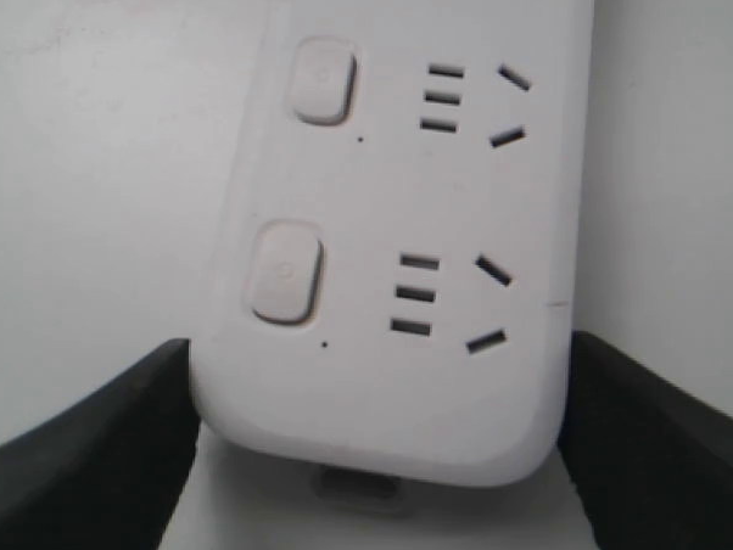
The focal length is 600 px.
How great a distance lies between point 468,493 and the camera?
13.4 cm

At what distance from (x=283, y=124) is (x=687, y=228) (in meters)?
0.101

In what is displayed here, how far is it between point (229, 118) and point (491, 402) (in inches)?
3.83

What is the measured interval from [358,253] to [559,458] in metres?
0.066

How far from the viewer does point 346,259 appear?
114 mm

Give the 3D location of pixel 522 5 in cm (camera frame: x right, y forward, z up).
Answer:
(3.4, 12.8, 5.9)

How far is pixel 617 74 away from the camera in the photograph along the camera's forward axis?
0.156m

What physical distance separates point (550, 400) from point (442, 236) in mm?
36

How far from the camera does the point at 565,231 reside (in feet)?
0.381

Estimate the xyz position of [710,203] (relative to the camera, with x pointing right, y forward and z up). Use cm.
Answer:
(8.5, 14.8, 1.8)

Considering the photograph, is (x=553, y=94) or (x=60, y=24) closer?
(x=553, y=94)

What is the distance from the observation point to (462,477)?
106mm

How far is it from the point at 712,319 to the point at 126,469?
0.422 feet

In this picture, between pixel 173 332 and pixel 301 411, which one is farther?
pixel 173 332

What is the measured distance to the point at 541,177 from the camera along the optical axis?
0.388 ft

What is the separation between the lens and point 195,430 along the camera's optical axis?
0.406ft

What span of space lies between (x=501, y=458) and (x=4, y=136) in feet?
0.466

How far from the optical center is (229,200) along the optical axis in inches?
4.67

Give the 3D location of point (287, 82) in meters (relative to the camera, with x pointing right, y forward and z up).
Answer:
(-0.017, 0.124, 0.041)

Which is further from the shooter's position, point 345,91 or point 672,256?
point 672,256

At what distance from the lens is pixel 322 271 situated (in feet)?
0.374
